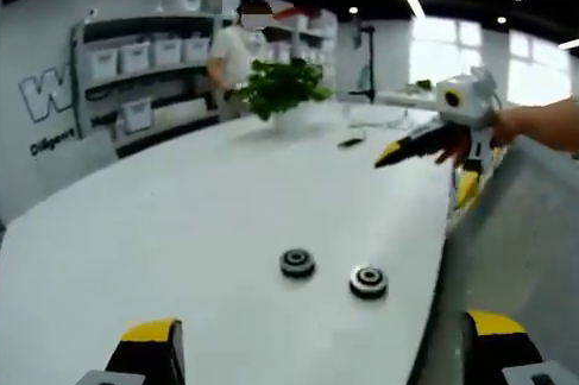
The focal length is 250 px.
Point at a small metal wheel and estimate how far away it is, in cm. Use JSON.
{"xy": [297, 263], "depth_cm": 30.1}
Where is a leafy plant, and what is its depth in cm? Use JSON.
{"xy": [279, 87], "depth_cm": 84.4}
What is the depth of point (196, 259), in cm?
32.5
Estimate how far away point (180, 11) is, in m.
1.585
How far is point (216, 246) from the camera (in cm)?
35.3
